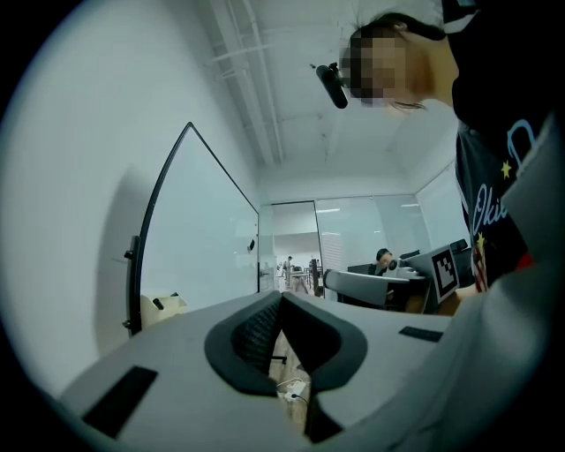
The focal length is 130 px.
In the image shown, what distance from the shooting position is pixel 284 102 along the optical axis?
1747mm

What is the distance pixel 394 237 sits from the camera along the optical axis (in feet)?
7.207

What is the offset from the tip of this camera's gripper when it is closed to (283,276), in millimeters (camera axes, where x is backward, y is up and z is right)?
(-2392, -934, 47)

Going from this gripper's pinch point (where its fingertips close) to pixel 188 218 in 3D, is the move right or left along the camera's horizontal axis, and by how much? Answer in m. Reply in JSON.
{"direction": "left", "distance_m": 0.401}

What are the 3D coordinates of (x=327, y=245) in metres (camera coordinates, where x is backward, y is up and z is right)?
(-2.351, -0.360, 0.862)

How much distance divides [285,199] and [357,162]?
197.6cm

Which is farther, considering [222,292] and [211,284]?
[222,292]

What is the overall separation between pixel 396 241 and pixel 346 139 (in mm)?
2405

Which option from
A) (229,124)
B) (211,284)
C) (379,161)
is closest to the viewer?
(211,284)

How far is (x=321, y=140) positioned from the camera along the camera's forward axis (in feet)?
8.223

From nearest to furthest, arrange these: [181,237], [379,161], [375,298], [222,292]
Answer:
1. [375,298]
2. [181,237]
3. [222,292]
4. [379,161]

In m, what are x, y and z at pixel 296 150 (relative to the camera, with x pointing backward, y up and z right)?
(-2.741, 1.708, 0.341)

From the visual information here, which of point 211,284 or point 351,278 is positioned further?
point 211,284

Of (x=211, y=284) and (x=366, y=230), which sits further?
(x=366, y=230)

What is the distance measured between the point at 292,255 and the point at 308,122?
102.30 inches

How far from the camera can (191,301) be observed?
0.449 m

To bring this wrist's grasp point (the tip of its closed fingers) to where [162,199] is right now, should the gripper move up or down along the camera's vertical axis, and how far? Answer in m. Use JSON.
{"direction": "up", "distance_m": 0.148}

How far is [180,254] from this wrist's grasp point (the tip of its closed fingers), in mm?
521

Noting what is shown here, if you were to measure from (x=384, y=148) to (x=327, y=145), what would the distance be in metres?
1.567

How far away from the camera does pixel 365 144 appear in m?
2.509

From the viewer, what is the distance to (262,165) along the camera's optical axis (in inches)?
119.62

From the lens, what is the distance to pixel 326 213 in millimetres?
2541

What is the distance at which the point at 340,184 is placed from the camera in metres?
2.657

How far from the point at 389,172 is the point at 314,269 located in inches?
115.03

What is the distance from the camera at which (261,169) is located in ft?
10.036

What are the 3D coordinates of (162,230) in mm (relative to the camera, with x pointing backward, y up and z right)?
(-366, -15, -403)

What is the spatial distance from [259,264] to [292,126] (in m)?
2.508
